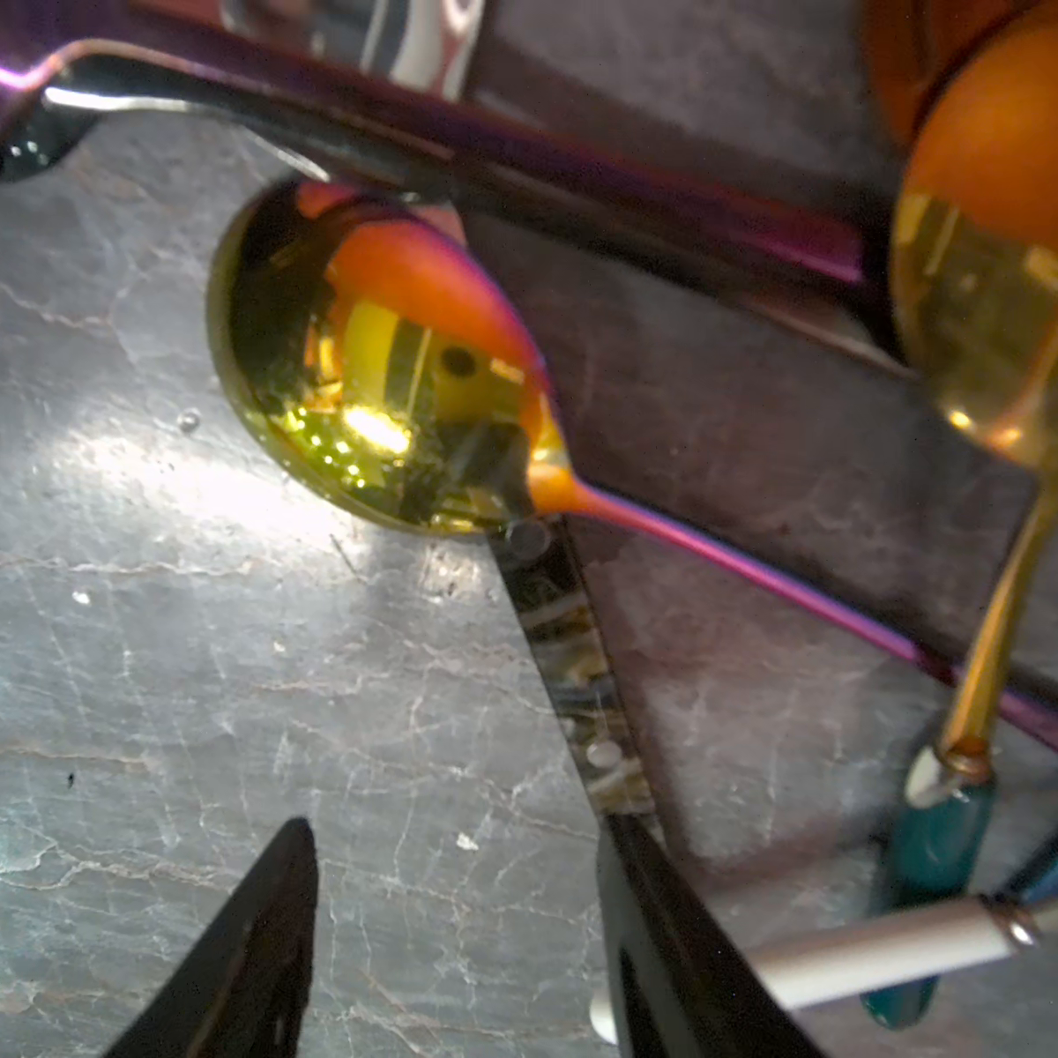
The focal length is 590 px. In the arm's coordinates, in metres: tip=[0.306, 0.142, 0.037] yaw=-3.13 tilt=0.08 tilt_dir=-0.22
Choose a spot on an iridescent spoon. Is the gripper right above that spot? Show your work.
Iridescent spoon: at (376, 354)
Going straight down, the gripper lands at: (472, 722)
Gap right in the image ~ -0.012 m
Gap up in the image ~ 0.071 m
Image right, in the arm's axes = (cos(yaw), sin(yaw)) = (cos(-3.13), sin(-3.13)) = (-1.000, -0.012)
Image up, in the arm's axes = (-sin(yaw), cos(yaw)) = (0.012, -1.000)
Move = gap right * image right + gap up * image up = -0.012 * (-1.000, -0.012) + 0.071 * (0.012, -1.000) = (0.013, -0.071) m
New position = tip + move = (0.306, 0.142) + (0.013, -0.071) = (0.319, 0.071) m
Distance to move = sqrt(0.013**2 + (-0.071)**2) = 0.072 m
Lined up (within 0.02 m)? 0.072 >= 0.02, so no
